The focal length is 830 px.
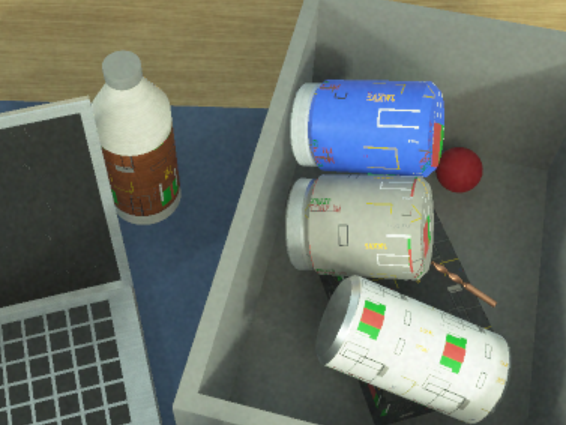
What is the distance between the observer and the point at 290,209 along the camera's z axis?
634 millimetres

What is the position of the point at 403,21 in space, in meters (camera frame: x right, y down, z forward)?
(0.100, -0.160, 0.701)

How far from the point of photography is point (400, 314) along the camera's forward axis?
1.864 feet

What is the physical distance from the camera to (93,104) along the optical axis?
67.6 centimetres

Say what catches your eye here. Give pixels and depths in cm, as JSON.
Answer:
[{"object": "bottle", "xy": [137, 141], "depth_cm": 66.8}, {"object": "jar", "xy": [368, 126], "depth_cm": 62.5}, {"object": "can", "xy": [413, 350], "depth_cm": 56.3}]

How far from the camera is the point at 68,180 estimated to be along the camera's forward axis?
64.4cm

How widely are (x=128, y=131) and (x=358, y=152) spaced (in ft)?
0.60

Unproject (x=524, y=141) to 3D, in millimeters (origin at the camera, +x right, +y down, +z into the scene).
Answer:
(225, -66, 791)

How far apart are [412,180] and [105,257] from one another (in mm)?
264

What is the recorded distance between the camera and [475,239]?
2.539 feet

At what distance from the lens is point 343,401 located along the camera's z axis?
688mm

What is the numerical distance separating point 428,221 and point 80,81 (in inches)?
27.64

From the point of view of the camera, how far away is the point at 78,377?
68.0 cm

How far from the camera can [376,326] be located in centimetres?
56.0
